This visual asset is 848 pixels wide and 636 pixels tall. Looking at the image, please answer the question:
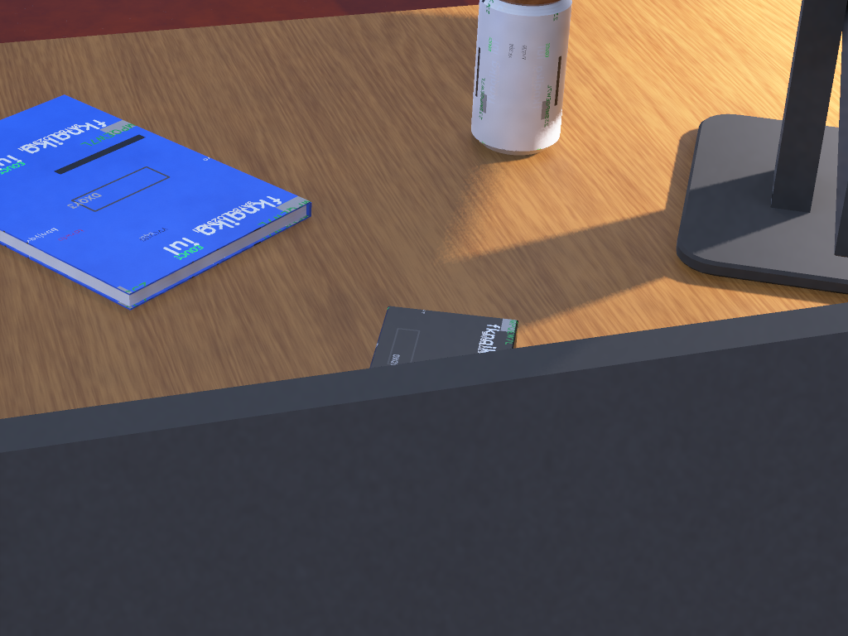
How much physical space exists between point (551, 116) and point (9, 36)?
2.12 meters

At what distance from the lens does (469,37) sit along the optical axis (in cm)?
141.4

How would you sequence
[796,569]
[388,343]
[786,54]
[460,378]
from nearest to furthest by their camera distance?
[460,378] → [796,569] → [388,343] → [786,54]

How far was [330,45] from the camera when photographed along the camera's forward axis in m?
1.39

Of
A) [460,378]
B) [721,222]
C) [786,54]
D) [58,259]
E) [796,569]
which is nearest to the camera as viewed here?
[460,378]

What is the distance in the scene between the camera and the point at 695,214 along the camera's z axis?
1.16m

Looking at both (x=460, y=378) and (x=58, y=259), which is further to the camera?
(x=58, y=259)

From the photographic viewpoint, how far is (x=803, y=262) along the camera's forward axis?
1.12 meters

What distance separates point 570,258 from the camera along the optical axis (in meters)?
1.13

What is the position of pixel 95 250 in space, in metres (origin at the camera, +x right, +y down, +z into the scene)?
(-0.194, -0.040, 1.087)

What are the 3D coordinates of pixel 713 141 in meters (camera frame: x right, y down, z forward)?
(0.197, -0.121, 1.254)

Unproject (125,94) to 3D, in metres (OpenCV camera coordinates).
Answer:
(-0.211, -0.158, 1.299)

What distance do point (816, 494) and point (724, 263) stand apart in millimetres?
371

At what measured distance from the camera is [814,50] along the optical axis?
1.12 meters

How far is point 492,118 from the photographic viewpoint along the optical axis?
123.0 centimetres

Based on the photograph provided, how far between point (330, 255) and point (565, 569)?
42.3 centimetres

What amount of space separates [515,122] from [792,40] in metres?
0.32

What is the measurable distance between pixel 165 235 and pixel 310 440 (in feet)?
1.54

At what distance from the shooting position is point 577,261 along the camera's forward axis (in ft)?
3.69

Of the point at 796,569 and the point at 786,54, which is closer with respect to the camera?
the point at 796,569

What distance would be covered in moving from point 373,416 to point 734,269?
495 millimetres

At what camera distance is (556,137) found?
1249 mm

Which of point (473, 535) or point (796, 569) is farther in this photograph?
point (796, 569)
